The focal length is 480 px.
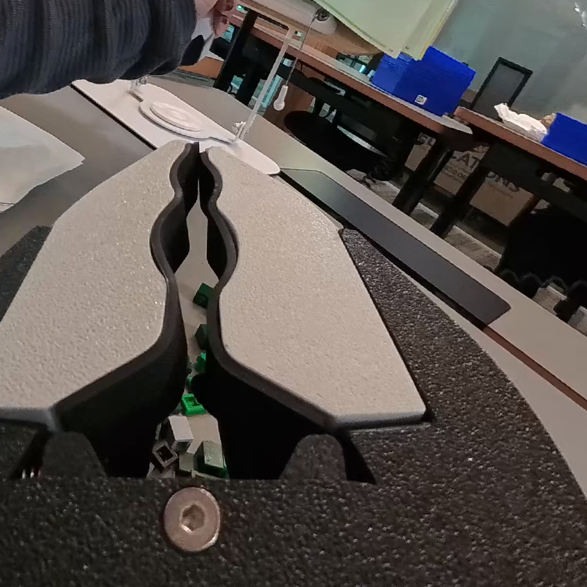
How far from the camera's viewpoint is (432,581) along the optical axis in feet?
0.183

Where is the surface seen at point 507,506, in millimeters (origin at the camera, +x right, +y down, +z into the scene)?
(22, 22, 67)

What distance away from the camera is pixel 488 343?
0.434 metres

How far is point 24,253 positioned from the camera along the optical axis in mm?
80

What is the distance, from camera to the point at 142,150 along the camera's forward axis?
0.400 m

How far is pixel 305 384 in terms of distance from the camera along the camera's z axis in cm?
7.3

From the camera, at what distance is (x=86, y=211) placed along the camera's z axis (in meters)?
0.091

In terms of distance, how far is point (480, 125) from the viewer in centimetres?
158.7

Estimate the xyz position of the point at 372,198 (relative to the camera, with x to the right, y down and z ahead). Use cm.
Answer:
(9.6, -13.0, 64.0)

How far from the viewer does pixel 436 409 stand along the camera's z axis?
2.91 inches

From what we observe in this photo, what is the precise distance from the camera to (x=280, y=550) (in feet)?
0.179
